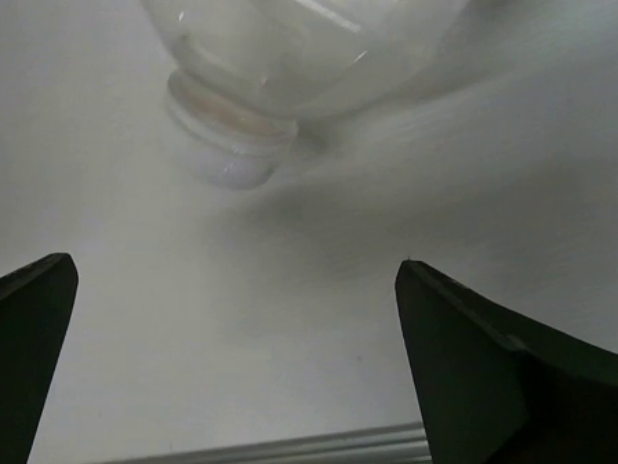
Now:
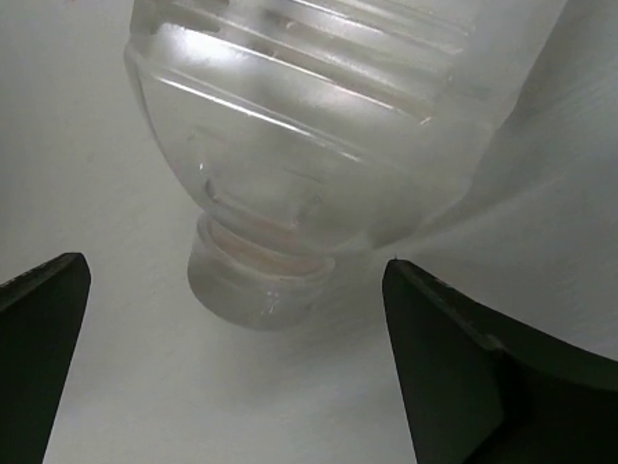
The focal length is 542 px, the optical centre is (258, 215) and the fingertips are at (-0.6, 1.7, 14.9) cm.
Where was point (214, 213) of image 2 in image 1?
[188, 66]
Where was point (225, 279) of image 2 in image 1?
[194, 136]
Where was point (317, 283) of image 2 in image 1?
[282, 146]
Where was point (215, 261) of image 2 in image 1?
[185, 117]
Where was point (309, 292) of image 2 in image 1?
[274, 153]
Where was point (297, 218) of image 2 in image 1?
[268, 76]
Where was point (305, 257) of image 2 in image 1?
[271, 117]
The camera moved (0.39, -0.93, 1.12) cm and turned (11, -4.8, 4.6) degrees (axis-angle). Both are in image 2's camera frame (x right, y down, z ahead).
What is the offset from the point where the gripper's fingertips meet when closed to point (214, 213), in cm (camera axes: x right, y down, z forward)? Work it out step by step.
Same point in image 1: (188, 66)
Lens distortion: small
With the camera's turn undone = (188, 66) rotated by (-11, 4.8, -4.6) degrees = (228, 178)
Disparity in y = 178 - 213 = -35 px
Pixels from centre = 178 - 215 = -37 px
Depth = (focal length * move down - pixels from centre * move ahead) / disparity = (542 * (-0.93) - (-37) * 1.12) / (-35) = (-504.06 - (-41.44)) / (-35) = -462.62 / (-35) = 13.2 cm
Right of the camera = (x - centre x) * depth / focal length = (214 - 258) * 13.2 / 542 = -1.1 cm
Down from the camera = (y - centre y) * depth / focal length = (213 - 215) * 13.2 / 542 = 0.0 cm
Offset = (right, down, depth) - fingertips = (-1.1, 0.0, 13.2) - (-0.6, 1.7, 14.9) = (-0.5, -1.7, -1.7) cm
Would the fingertips close on that exact spot? no
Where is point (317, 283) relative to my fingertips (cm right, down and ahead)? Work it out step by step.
Same point in image 1: (282, 146)
Lens distortion: small
With the camera's turn undone = (282, 146) rotated by (-11, 4.8, -4.6) degrees = (326, 247)
Disparity in y = 247 - 283 = -36 px
Pixels from centre = 247 - 215 = 32 px
Depth = (focal length * move down - pixels from centre * move ahead) / disparity = (542 * (-0.93) - 32 * 1.12) / (-36) = (-504.06 - 35.84) / (-36) = -539.9 / (-36) = 15.0 cm
Right of the camera = (x - centre x) * depth / focal length = (317 - 258) * 15.0 / 542 = 1.6 cm
Down from the camera = (y - centre y) * depth / focal length = (283 - 215) * 15.0 / 542 = 1.9 cm
Offset = (right, down, depth) - fingertips = (1.6, 1.9, 15.0) - (-0.6, 1.7, 14.9) = (2.2, 0.2, 0.1) cm
Would the fingertips close on that exact spot? maybe
